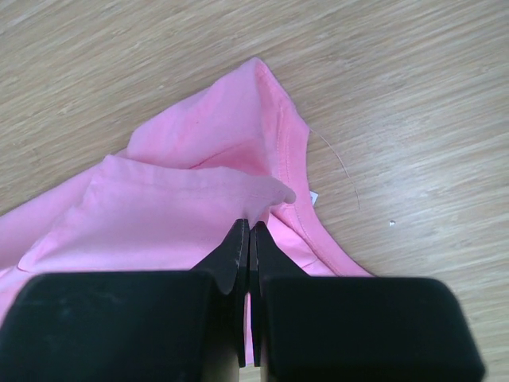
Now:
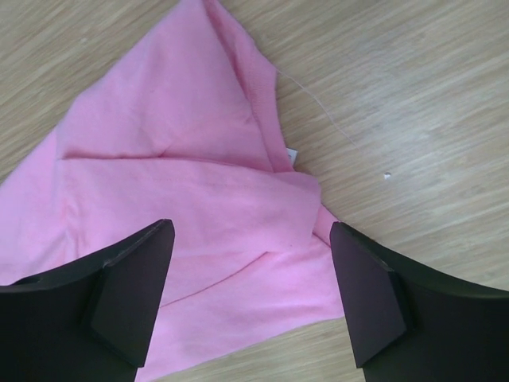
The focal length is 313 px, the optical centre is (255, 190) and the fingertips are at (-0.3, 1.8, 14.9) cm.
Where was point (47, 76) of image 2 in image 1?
[125, 109]
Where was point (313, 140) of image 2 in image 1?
[334, 187]
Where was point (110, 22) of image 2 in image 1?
[185, 76]
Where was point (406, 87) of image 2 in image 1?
[412, 155]
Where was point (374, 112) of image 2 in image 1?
[386, 171]
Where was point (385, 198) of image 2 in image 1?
[389, 242]
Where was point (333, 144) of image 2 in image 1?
[350, 192]
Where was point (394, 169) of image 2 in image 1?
[398, 219]
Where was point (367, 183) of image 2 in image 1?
[375, 227]
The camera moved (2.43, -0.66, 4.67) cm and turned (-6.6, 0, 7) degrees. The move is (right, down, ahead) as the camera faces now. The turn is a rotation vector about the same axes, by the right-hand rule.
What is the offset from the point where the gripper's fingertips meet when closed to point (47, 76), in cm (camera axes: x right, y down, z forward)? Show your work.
Match in image 1: (125, 109)
Lens distortion: small
Without the rotation = (125, 109) rotated by (6.6, 0, -7) degrees = (109, 87)
Shift in x = 109 - 47 = 62 px
Pixels from centre = 109 - 255 = -146 px
Depth = (focal length · move right - pixels from centre · move ahead) / shift = (313 · 2.43 - (-146) · 4.67) / 62 = (760.59 - (-681.82)) / 62 = 1442.41 / 62 = 23.3 cm
Right of the camera ≈ -15.8 cm
Down from the camera ≈ -8.6 cm
Offset = (right, down, depth) - fingertips = (-15.8, -8.6, 23.3) - (-0.3, 1.8, 14.9) = (-15.5, -10.4, 8.4) cm
Between the fingers? no
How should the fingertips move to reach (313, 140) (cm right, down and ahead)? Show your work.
Match in image 1: (334, 187)
Lens distortion: small
Without the rotation = (334, 187) rotated by (6.6, 0, -7) degrees = (332, 141)
Shift in x = 332 - 313 = 19 px
Pixels from centre = 332 - 255 = 77 px
Depth = (focal length · move right - pixels from centre · move ahead) / shift = (313 · 2.43 - 77 · 4.67) / 19 = (760.59 - 359.59) / 19 = 401 / 19 = 21.1 cm
Right of the camera = (x - centre x) · depth / focal length = (313 - 255) · 21.1 / 313 = 3.9 cm
Down from the camera = (y - centre y) · depth / focal length = (140 - 190) · 21.1 / 313 = -3.4 cm
Offset = (right, down, depth) - fingertips = (3.9, -3.4, 21.1) - (-0.3, 1.8, 14.9) = (4.2, -5.2, 6.2) cm
Between the fingers? no
